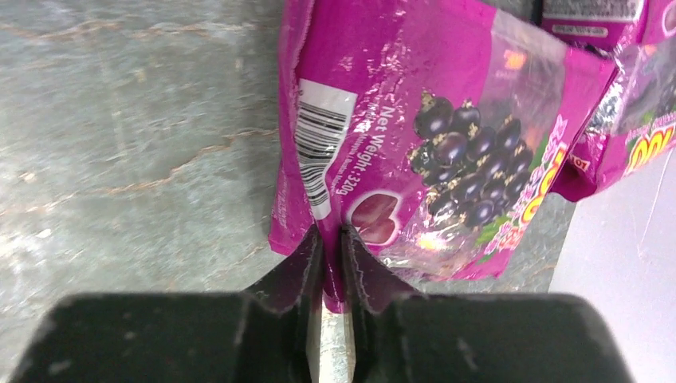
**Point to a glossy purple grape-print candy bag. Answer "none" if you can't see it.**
(431,136)

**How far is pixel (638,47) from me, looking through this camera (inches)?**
7 in

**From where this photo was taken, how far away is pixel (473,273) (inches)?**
7 in

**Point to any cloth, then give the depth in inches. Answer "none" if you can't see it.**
none

